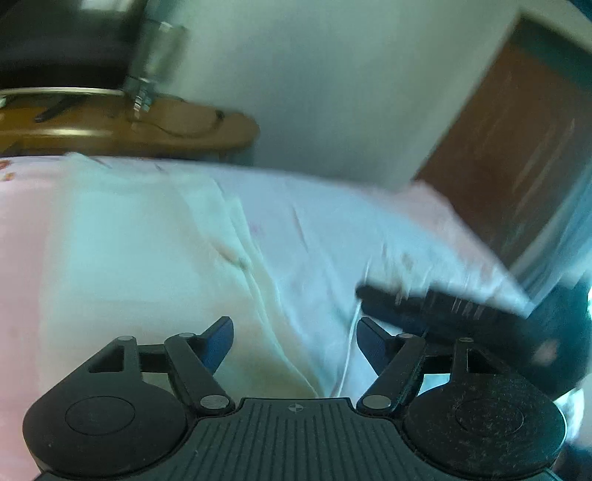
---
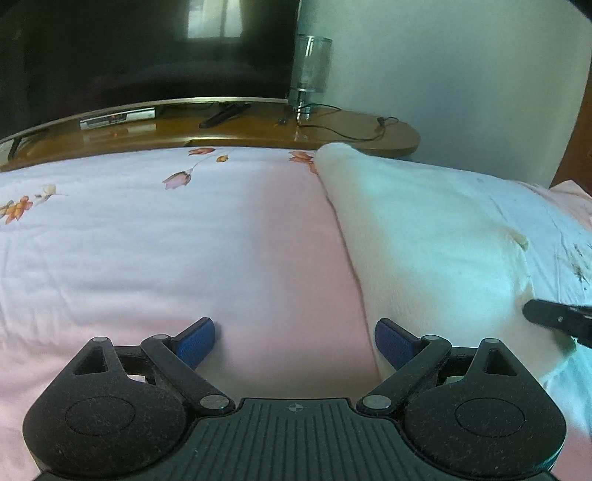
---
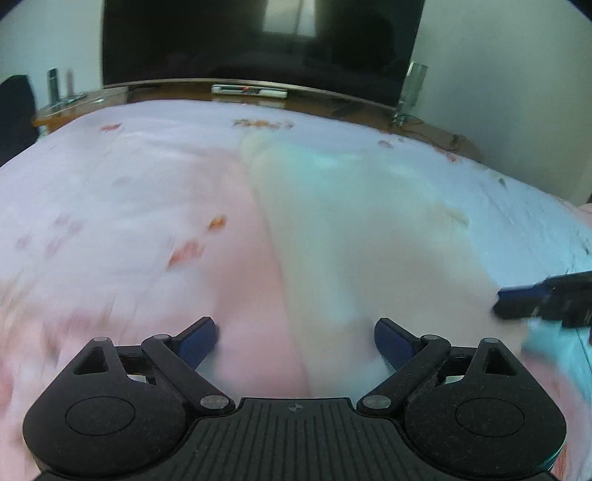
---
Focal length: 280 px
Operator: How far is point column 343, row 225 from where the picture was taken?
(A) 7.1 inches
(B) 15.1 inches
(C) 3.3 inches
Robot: A
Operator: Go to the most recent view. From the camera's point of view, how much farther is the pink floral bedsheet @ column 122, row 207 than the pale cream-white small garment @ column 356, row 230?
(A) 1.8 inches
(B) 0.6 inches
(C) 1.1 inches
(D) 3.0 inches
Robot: C
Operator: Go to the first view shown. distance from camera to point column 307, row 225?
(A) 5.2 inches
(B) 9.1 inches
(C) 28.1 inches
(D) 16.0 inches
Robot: D
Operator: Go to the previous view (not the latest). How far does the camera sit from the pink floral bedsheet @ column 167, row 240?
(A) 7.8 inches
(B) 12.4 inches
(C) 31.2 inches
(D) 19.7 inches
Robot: A
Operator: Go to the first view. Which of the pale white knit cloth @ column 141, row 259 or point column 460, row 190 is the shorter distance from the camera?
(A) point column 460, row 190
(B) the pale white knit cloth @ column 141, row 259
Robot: B
